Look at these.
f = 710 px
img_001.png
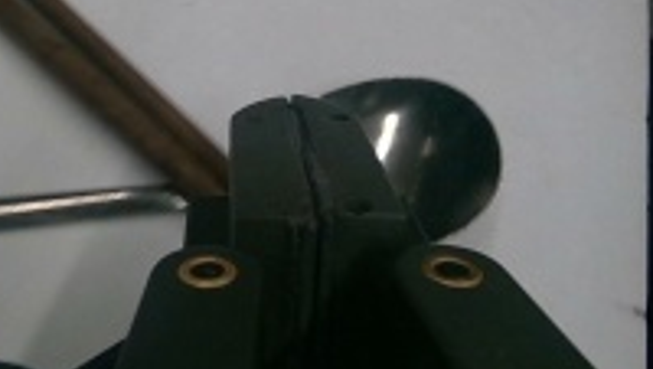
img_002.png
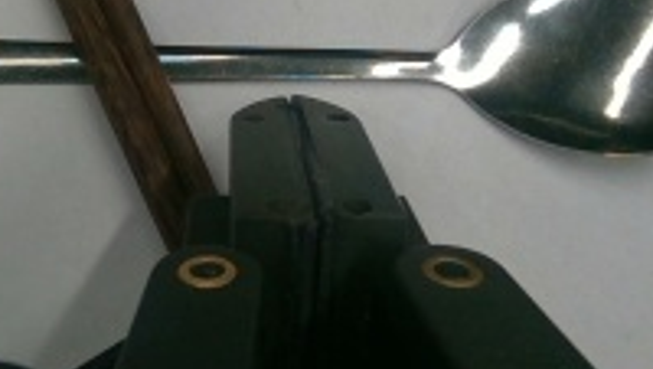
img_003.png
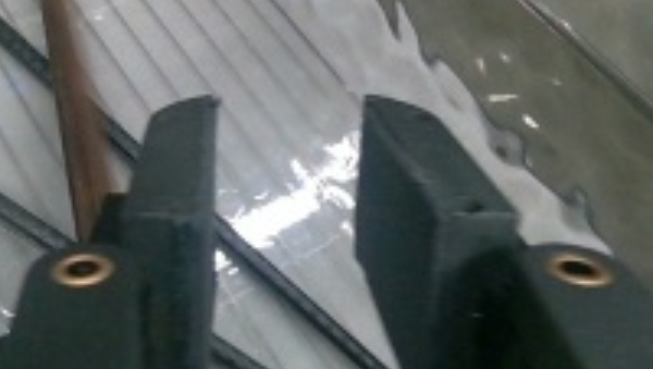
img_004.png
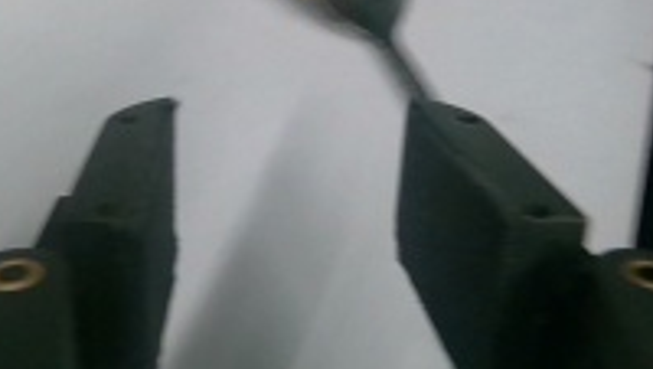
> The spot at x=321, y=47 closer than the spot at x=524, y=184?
no
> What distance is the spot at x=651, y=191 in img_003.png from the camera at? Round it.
16 cm
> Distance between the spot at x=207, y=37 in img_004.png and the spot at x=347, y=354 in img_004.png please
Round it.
7 cm
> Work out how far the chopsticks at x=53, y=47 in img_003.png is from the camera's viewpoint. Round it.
21 cm
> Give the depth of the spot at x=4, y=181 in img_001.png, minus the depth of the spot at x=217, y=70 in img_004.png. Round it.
-2 cm
